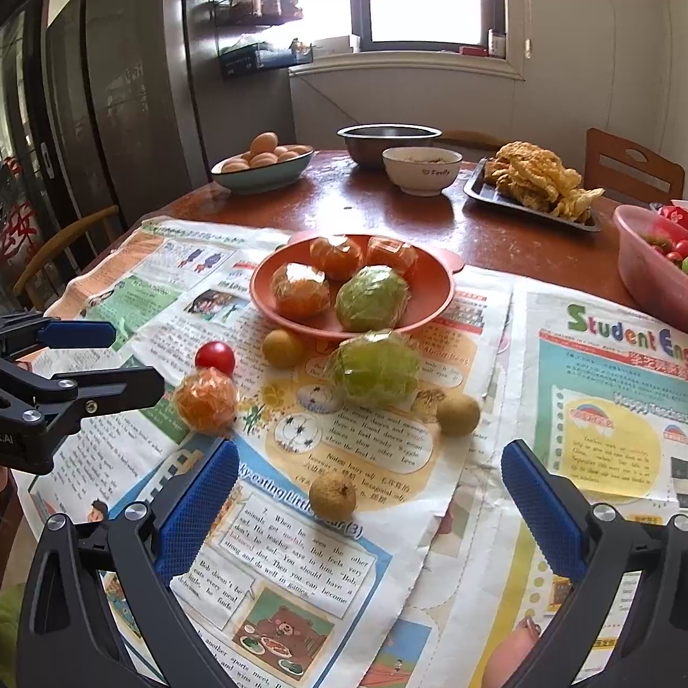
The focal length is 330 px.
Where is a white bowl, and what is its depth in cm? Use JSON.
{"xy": [425, 172], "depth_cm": 38.2}
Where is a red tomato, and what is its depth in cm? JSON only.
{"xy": [217, 353], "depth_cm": 19.7}
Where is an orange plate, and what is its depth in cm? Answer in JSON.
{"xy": [437, 266], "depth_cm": 25.5}
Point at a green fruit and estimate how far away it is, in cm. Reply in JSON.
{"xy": [371, 302], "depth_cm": 20.4}
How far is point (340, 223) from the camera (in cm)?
37.2
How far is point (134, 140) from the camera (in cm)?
67.1
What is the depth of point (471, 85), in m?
0.868
